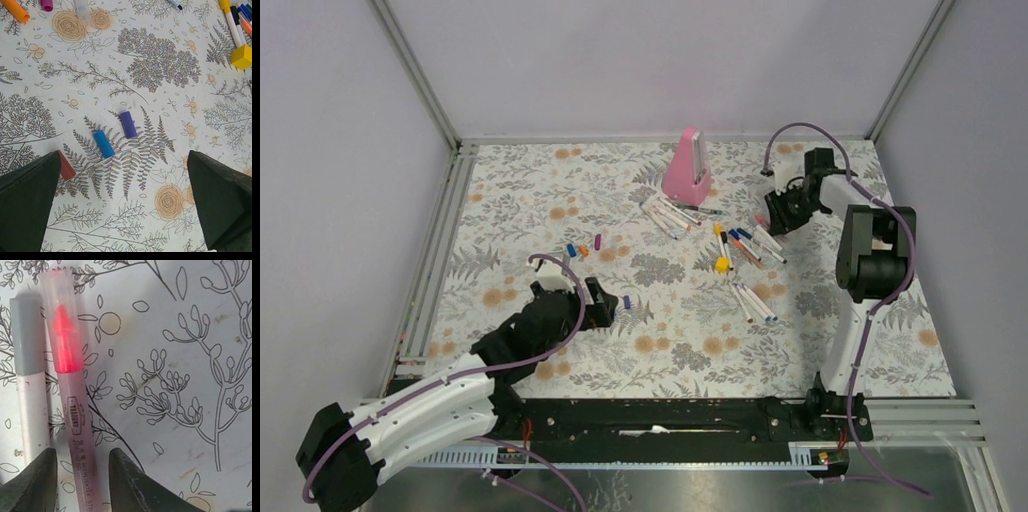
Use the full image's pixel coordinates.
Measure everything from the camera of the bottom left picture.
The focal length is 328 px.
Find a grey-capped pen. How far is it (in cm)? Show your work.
Location: (26, 343)
Edges: (16, 380), (44, 377)
Apparent size = √((44 - 16)² + (380 - 377)²) = 28 px
True size ≈ 1.2 cm
Depth = focal length × true size / apparent size = 328 × 1.2 / 28 = 14.1 cm
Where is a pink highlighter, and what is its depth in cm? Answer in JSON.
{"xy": [72, 392], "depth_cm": 13.9}
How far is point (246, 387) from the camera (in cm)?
13.2
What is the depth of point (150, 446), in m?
0.148
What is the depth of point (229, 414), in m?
0.137
